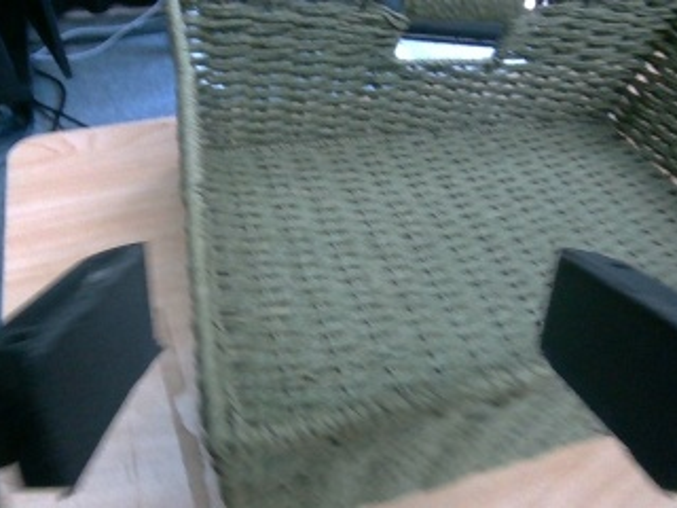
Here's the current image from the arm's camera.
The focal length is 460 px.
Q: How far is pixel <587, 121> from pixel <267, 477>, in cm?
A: 43.1
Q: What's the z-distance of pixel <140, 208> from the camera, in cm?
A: 30.5
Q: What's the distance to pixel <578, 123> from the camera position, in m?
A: 0.431
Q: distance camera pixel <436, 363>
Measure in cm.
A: 25.2
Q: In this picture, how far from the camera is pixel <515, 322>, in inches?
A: 10.9
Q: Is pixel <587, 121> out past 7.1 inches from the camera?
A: Yes.
